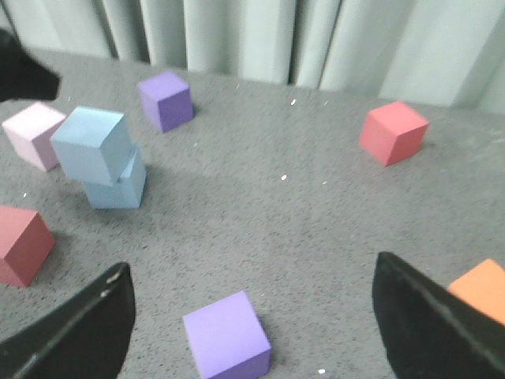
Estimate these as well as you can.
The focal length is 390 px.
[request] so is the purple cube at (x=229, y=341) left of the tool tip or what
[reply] yep
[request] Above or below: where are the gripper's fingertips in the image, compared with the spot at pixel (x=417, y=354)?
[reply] above
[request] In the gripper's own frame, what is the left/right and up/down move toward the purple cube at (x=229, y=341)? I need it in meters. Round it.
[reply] left by 0.02, then down by 0.18
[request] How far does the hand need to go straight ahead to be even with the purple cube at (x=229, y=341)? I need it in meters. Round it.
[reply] 0.17
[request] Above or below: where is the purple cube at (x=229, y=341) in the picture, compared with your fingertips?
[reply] below
